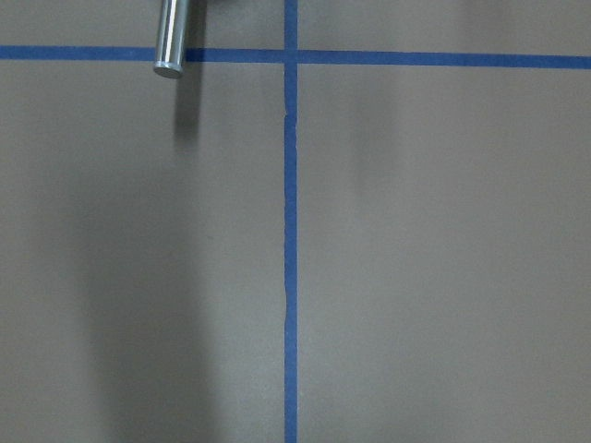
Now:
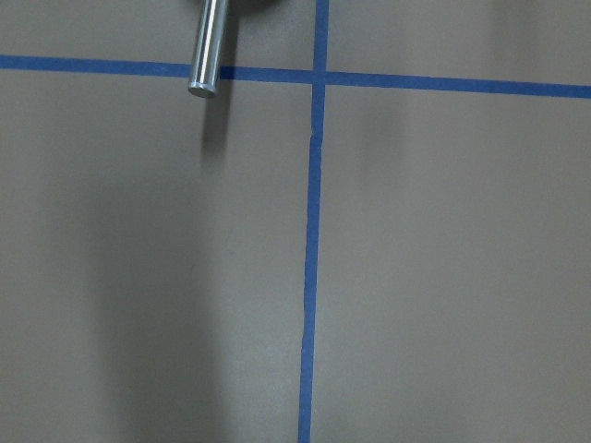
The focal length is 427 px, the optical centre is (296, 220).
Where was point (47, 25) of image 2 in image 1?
[12, 13]
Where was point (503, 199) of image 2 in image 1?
[482, 173]
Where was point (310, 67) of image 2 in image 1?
[281, 47]
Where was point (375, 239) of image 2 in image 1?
[354, 218]
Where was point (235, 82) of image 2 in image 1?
[206, 64]
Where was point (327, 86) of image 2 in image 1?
[299, 65]
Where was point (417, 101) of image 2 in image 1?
[391, 77]
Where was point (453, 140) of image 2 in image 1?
[429, 115]
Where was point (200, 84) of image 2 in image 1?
[166, 63]
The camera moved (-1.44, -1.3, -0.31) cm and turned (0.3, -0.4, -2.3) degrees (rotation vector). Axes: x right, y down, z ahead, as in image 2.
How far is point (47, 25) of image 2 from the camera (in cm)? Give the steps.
Same point in image 1: (12, 13)
Lens distortion: small
With the camera's turn undone = (12, 13) rotated by (-0.3, 0.4, 2.3) degrees = (25, 6)
Shift in x = 25 - 47 = -22 px
Pixels from centre = 25 - 296 = -271 px
Depth = (focal length * move right - pixels from centre * move ahead) / shift = (427 * (-1.44) - (-271) * (-0.31)) / (-22) = (-614.88 - 84.01) / (-22) = -698.89 / (-22) = 31.8 cm
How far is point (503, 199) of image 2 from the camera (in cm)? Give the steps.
Same point in image 1: (482, 173)
Lens distortion: small
With the camera's turn undone = (482, 173) rotated by (-0.3, 0.4, 2.3) degrees = (487, 183)
Shift in x = 487 - 503 = -16 px
Pixels from centre = 487 - 296 = 191 px
Depth = (focal length * move right - pixels from centre * move ahead) / shift = (427 * (-1.44) - 191 * (-0.31)) / (-16) = (-614.88 - (-59.21)) / (-16) = -555.67 / (-16) = 34.7 cm
